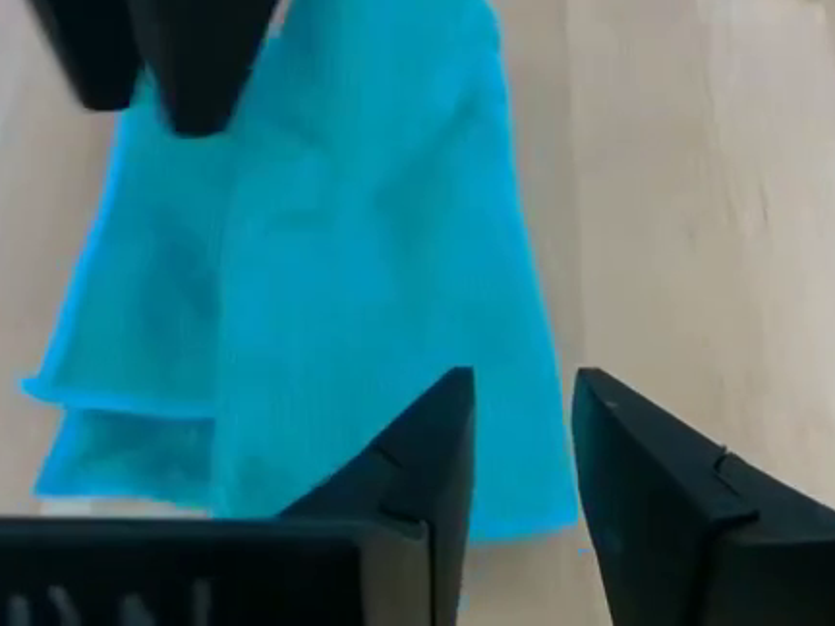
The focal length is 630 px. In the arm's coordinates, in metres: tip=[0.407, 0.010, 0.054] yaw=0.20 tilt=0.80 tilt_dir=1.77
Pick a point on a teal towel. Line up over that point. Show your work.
Teal towel: pixel (306, 271)
Going straight down, the gripper lands at: (499, 452)
Offset right in the image ≈ -0.052 m
Offset up in the image ≈ 0.048 m
Image right, in the arm's axes = (cos(yaw), sin(yaw)) = (cos(0.20), sin(0.20)) = (0.980, 0.199)
Image up, in the arm's axes = (-sin(yaw), cos(yaw)) = (-0.199, 0.980)
Move = offset right × image right + offset up × image up = -0.052 × (0.980, 0.199) + 0.048 × (-0.199, 0.980) = (-0.061, 0.037) m
Target = tip + move = (0.407, 0.010) + (-0.061, 0.037) = (0.346, 0.047) m
Distance to move = √((-0.061)² + 0.037²) = 0.071 m
Lined up before moving (within 0.02 m)? 0.071 ≥ 0.02, so no
